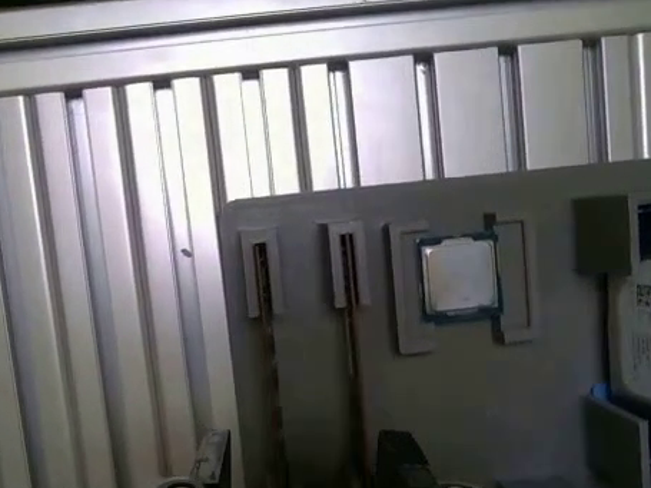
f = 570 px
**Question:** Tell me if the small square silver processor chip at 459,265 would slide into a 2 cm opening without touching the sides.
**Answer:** nope

